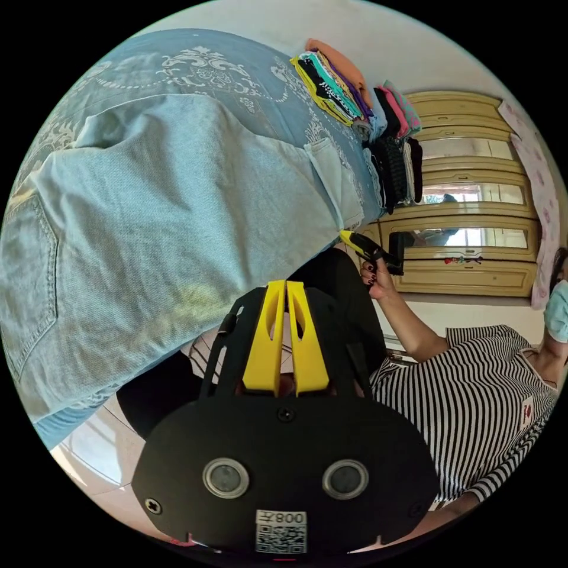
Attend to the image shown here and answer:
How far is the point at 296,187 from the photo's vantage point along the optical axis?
1.151 ft

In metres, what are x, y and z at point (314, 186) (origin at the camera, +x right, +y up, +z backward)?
(0.075, 0.285, -0.410)

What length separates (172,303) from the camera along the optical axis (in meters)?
0.190

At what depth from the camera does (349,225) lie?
21.94 inches

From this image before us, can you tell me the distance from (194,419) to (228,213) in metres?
0.249

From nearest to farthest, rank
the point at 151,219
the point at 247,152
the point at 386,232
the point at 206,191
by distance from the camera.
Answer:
1. the point at 151,219
2. the point at 206,191
3. the point at 247,152
4. the point at 386,232

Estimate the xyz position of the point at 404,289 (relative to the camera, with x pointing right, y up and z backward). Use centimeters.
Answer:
(135.4, -1.4, -164.0)

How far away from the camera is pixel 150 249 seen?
0.546 ft

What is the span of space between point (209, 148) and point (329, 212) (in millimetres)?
370

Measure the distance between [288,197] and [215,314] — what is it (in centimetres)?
27.9

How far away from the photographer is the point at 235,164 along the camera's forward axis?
0.232 metres

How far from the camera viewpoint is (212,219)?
0.212 metres

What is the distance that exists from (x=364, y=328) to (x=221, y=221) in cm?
42.5

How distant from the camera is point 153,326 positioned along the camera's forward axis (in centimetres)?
16.9

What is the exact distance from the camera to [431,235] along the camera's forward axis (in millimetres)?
1199

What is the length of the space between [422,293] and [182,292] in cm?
215.7

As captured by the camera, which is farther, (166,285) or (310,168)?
(310,168)

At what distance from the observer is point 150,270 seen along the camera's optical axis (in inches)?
6.63

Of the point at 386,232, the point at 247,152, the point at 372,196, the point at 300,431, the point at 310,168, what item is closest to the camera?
the point at 300,431

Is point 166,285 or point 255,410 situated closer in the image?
point 255,410

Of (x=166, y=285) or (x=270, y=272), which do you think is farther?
(x=270, y=272)

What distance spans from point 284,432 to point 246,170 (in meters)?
0.338

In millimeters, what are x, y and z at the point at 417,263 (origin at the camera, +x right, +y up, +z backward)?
(1343, 256, -1401)
